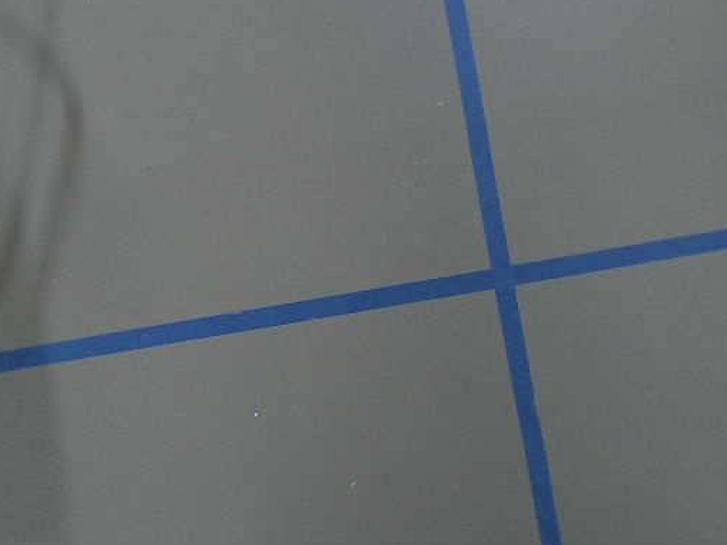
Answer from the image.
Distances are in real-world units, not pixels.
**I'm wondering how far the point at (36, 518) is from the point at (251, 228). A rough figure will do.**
about 7 inches

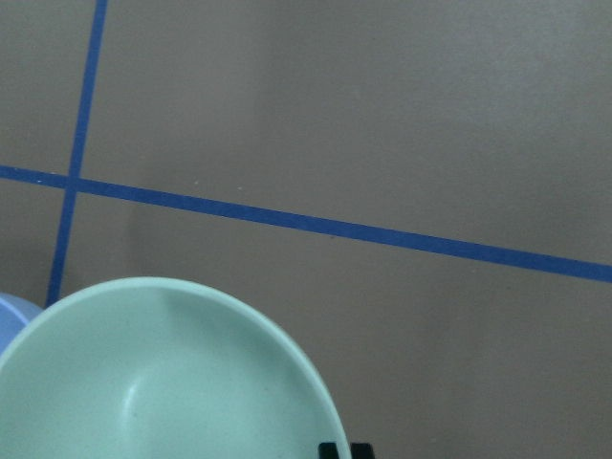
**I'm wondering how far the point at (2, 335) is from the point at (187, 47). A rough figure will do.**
about 10 inches

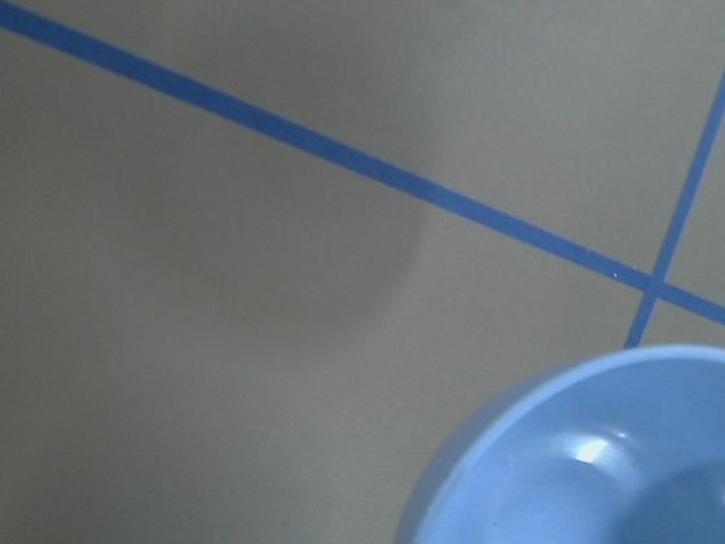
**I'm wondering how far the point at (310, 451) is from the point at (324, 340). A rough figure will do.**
about 2 inches

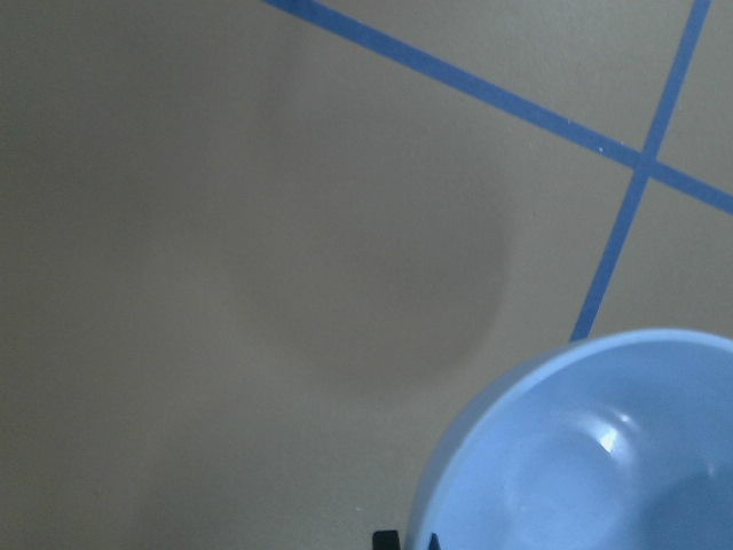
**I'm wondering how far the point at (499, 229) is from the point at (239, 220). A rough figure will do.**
about 5 inches

